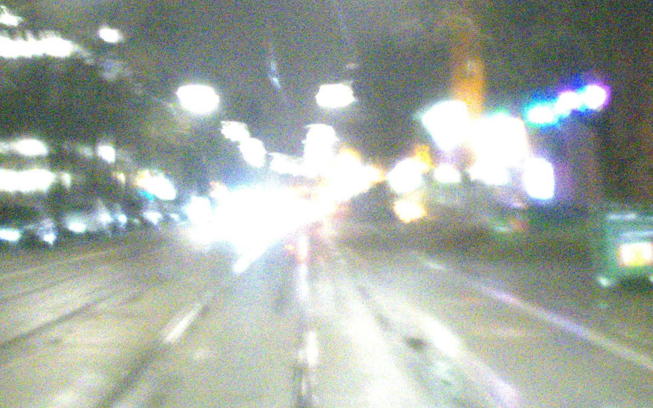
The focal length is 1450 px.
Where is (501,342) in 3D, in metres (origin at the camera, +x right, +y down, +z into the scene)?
(1.98, 1.56, 16.51)

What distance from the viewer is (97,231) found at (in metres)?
60.4

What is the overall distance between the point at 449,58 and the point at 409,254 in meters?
20.0

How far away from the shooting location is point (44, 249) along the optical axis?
4691 cm

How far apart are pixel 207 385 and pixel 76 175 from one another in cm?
4414

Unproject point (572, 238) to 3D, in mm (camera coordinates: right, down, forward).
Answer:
(6270, 884, 37102)

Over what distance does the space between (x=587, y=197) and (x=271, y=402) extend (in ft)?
146

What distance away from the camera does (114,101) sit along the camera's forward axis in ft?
217

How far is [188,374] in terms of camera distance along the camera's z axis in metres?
13.1

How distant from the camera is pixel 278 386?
12.2 meters

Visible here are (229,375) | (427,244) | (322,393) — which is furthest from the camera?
(427,244)

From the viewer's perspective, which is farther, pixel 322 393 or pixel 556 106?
pixel 556 106

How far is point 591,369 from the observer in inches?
525

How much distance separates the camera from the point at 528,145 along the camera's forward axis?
1776 inches

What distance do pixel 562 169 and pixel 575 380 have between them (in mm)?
33308

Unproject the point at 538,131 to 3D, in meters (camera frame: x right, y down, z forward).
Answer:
(6.65, -2.26, 45.72)

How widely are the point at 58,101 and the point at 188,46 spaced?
6.06m

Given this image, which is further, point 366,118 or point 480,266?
point 366,118

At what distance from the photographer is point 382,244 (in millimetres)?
65655

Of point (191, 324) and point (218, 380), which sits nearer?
point (218, 380)

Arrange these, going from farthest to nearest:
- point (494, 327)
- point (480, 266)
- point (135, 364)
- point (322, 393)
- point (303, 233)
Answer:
point (303, 233), point (480, 266), point (494, 327), point (135, 364), point (322, 393)

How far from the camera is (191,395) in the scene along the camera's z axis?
11.7m

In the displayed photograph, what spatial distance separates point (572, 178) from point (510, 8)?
852cm
